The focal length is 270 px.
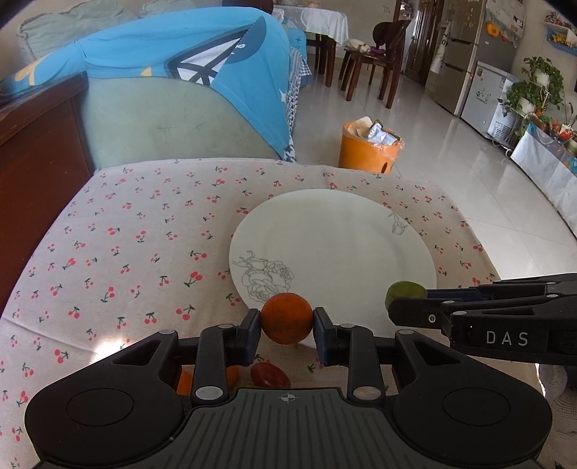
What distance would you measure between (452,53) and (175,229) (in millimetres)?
3500

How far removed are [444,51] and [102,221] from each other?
12.200 ft

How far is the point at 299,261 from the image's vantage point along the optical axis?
258mm

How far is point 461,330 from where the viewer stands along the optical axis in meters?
0.101

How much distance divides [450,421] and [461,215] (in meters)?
0.390

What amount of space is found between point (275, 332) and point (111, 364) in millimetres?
90

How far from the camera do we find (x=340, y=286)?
0.794 feet

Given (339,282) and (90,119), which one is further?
(90,119)

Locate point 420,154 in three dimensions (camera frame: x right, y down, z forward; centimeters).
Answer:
(72.9, -53.2, 131.3)

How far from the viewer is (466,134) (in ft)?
6.260

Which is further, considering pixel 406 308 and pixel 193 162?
pixel 193 162

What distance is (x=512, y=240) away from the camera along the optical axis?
2.971 feet

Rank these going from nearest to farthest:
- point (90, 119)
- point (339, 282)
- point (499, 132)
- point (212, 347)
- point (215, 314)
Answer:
point (212, 347) < point (215, 314) < point (339, 282) < point (90, 119) < point (499, 132)

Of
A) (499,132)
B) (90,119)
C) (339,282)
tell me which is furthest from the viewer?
(499,132)

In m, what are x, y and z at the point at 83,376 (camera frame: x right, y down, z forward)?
(-0.060, 0.037, 0.055)

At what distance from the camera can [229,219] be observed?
11.75 inches

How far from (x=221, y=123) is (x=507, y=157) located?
8.489ft

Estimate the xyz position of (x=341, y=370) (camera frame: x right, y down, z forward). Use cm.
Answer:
(4.0, 9.2, 19.0)

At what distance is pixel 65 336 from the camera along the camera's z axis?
0.560 ft

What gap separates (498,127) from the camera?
1.750 m

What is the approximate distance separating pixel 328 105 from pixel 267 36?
1.658m

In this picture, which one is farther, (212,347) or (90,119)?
(90,119)

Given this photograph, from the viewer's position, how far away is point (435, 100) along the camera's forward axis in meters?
2.663
